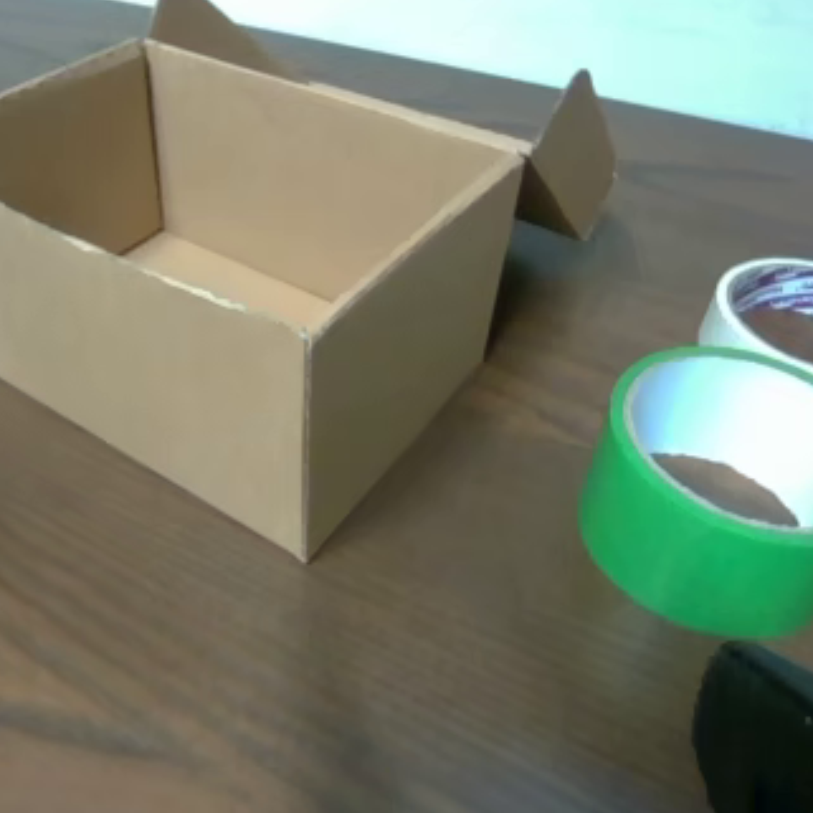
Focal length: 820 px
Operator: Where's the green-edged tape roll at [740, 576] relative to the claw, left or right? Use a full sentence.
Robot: The green-edged tape roll at [740, 576] lies to the gripper's right.
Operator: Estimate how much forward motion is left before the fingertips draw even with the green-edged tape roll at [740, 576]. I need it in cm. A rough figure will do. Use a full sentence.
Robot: Along where the gripper points, the separation between its tips and the green-edged tape roll at [740, 576] is 13 cm.
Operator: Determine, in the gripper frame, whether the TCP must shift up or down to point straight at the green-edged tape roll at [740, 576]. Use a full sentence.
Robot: In the gripper frame, pointing straight at the green-edged tape roll at [740, 576] requires the gripper to move down.
